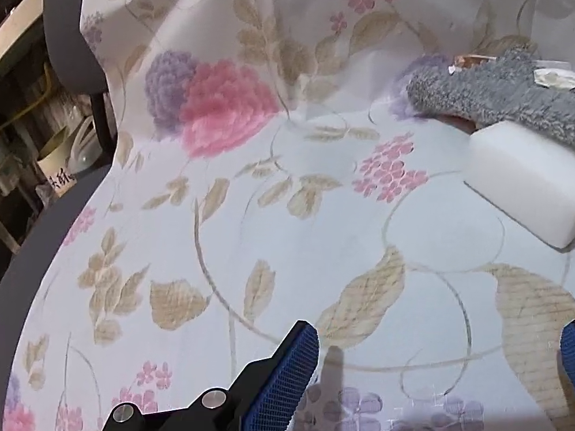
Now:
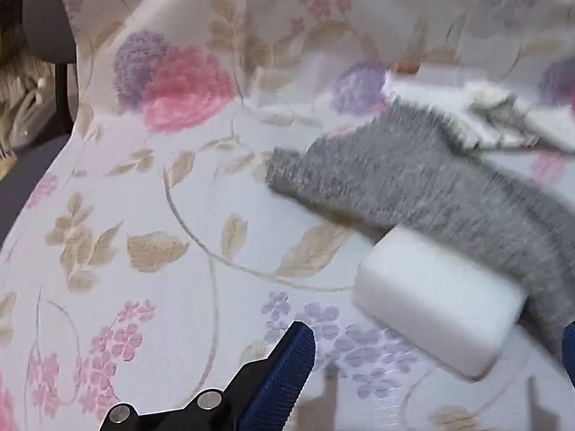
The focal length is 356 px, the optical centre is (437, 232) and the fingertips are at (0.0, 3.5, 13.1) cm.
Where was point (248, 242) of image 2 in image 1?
[274, 300]
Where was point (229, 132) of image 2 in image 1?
[268, 153]
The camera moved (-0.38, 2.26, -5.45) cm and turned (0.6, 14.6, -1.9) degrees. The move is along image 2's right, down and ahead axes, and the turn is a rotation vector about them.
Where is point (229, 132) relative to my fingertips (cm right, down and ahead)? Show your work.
Same point in image 1: (268, 153)
Lens distortion: too large to triangulate
Depth by eye: about 25.3 cm
Right of the camera: about -17.5 cm
Down from the camera: about -8.4 cm
From the fingertips = (right, down, depth) - fingertips = (-17.5, -8.4, 25.3) - (0.0, 3.5, 13.1) = (-17.5, -11.9, 12.2) cm
Would closing now pinch that exact spot? no
